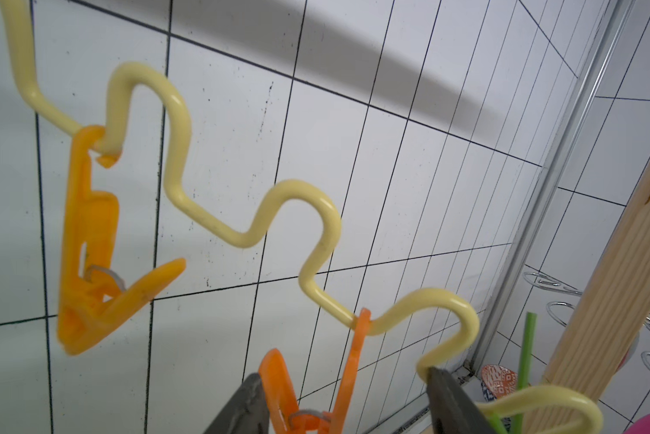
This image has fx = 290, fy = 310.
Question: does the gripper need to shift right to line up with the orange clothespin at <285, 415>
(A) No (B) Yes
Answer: A

